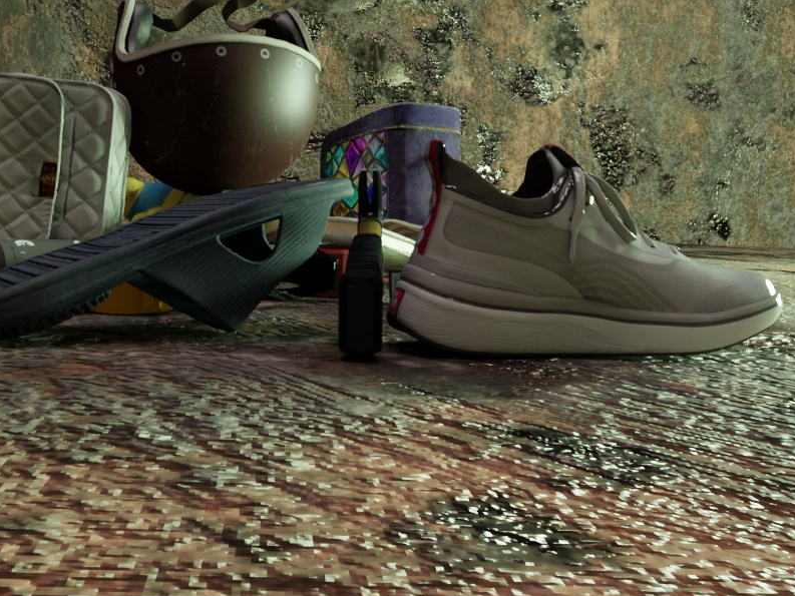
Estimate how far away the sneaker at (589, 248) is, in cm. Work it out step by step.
Edge pixels: (392, 288), (783, 305)
Physical size across the view: about 24.9 cm
Size in the image = sqrt((783 - 392)^2 + (305 - 288)^2) = 391 px
Focal length: about 920 px
Depth = focal length * physical size / size in the image = 920 * 24.9 / 391 = 58.6 cm
